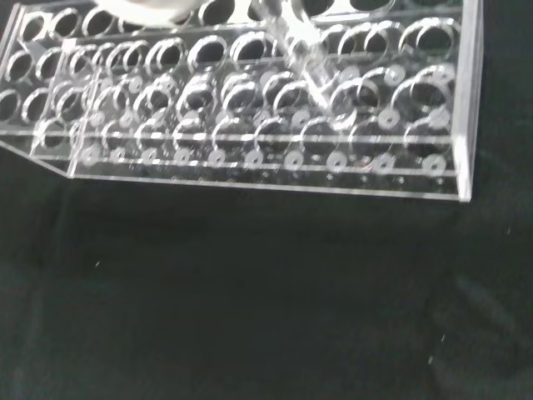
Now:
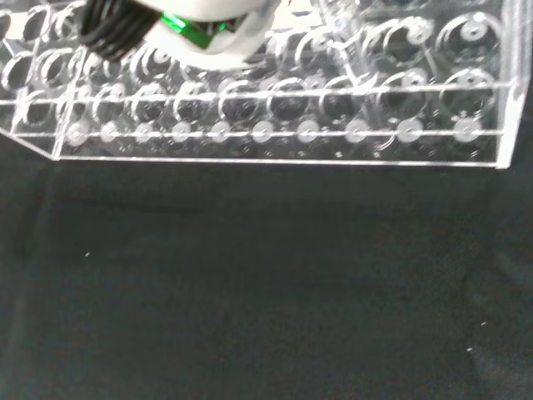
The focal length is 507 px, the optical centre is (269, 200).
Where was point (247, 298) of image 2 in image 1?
[239, 310]
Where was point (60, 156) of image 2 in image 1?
[74, 174]
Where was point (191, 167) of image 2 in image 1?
[192, 189]
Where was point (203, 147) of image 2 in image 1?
[203, 171]
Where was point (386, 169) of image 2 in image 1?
[364, 198]
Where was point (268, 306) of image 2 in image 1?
[257, 317]
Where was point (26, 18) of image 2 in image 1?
[44, 58]
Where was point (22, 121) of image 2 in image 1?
[39, 145]
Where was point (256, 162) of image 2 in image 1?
[249, 187]
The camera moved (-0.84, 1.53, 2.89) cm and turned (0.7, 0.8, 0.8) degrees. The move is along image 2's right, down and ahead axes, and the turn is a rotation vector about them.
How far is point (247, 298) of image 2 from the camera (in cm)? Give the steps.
Match in image 1: (239, 310)
Lens distortion: small
With the camera's turn undone = (239, 310) rotated by (-0.7, -0.8, -0.8) degrees = (233, 317)
Parallax in y = 317 - 298 = 19 px
Pixels from centre = 317 - 200 = 117 px
Depth = (focal length * move down - pixels from centre * move ahead) / parallax = (507 * 1.53 - 117 * 2.89) / 19 = (775.71 - 338.13) / 19 = 437.58 / 19 = 23.0 cm
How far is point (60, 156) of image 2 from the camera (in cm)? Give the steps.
Match in image 1: (74, 174)
Lens distortion: small
With the camera's turn undone = (74, 174) rotated by (-0.7, -0.8, -0.8) degrees = (66, 183)
Parallax in y = 183 - 156 = 27 px
Pixels from centre = 183 - 200 = -17 px
Depth = (focal length * move down - pixels from centre * move ahead) / parallax = (507 * 1.53 - (-17) * 2.89) / 27 = (775.71 - (-49.13)) / 27 = 824.84 / 27 = 30.5 cm
